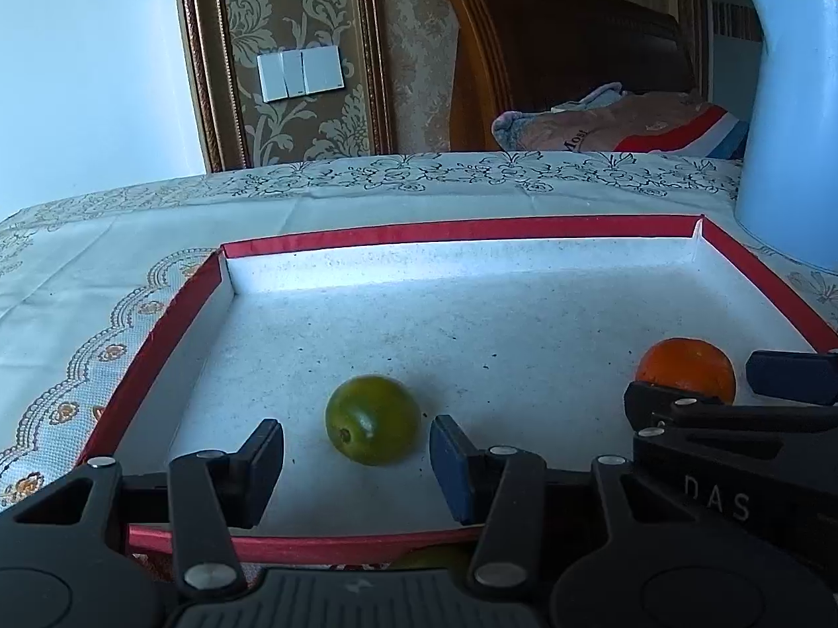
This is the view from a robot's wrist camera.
Input: ok so the wooden headboard and the green round fruit at x=371, y=416, which one is further away from the camera in this shot
Output: The wooden headboard.
Input: Before I do anything, I need to know how wide the green round fruit at x=371, y=416 is.
Output: 34 millimeters.
Input: How far is the wooden headboard at x=536, y=43 from the green round fruit at x=371, y=416?
Output: 1305 millimeters.
Input: Say the depth of the orange fruit at x=676, y=362.
Output: 161 millimeters.
